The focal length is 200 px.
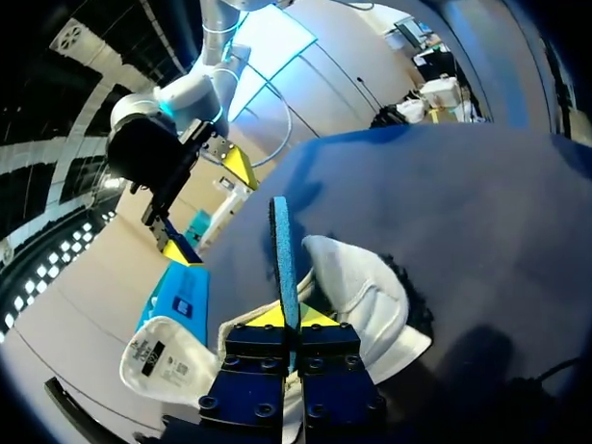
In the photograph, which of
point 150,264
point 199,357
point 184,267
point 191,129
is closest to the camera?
point 199,357

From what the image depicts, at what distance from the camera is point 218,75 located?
401 mm

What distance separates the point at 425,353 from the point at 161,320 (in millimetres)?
220

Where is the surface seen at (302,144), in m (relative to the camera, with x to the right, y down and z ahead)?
(0.030, -0.337, 0.846)

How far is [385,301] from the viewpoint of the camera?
0.107 meters

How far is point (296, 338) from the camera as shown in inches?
3.35

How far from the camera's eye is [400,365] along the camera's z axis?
11.4cm

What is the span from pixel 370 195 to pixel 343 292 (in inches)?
9.11

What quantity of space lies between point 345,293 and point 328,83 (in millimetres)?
2231

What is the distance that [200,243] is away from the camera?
67.03 inches

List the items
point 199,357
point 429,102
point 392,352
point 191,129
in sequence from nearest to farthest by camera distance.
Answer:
point 392,352, point 199,357, point 191,129, point 429,102

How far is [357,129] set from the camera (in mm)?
2106

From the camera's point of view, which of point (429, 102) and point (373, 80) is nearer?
point (429, 102)

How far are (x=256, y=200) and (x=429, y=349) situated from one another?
0.759m

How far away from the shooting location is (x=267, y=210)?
2.046 feet

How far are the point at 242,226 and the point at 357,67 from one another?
89.39 inches

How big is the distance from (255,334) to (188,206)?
2.528m

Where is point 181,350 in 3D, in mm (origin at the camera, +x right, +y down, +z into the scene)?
(-100, 112, 131)

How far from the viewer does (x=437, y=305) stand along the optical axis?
5.23 inches

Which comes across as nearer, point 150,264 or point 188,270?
point 188,270

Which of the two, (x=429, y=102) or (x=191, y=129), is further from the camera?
(x=429, y=102)

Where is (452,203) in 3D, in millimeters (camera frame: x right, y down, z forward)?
(175, -21, 177)

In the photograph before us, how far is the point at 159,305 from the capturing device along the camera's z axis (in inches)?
13.78
